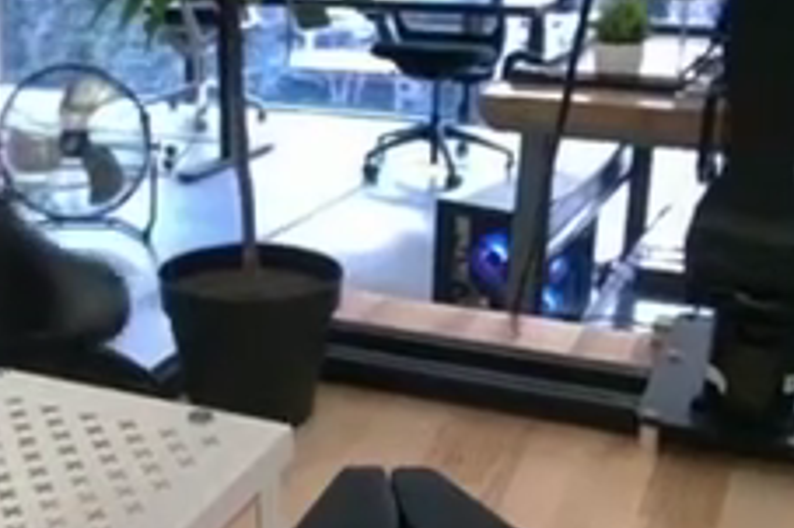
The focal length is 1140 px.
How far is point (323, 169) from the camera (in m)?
4.884
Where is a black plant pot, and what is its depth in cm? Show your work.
Position in the image: (250, 316)
Opposite edges: (165, 309), (322, 342)
Apparent span = sqrt((322 - 165)^2 + (342 - 309)^2) = 160 px
Actual span: about 10.7 cm
Depth = focal length * actual span / apparent span = 1140 * 10.7 / 160 = 76.2 cm
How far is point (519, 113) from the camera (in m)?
2.070
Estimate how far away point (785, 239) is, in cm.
67.3
